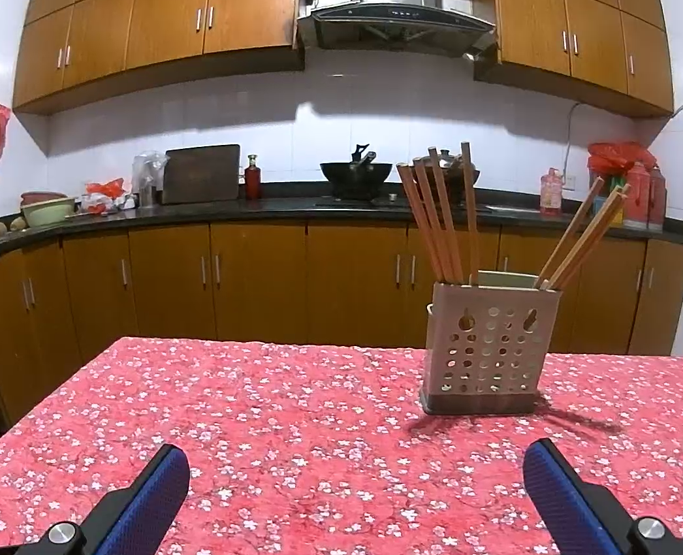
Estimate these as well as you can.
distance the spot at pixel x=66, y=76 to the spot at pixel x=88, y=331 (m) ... 1.33
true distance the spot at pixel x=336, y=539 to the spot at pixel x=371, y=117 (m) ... 2.02
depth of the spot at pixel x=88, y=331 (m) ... 1.61
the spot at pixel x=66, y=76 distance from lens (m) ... 1.54
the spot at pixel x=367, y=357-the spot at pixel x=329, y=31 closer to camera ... spot at pixel x=367, y=357
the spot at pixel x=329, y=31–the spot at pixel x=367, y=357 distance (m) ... 1.68
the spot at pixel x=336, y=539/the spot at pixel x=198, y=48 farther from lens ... spot at pixel x=198, y=48
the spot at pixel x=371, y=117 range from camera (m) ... 1.97
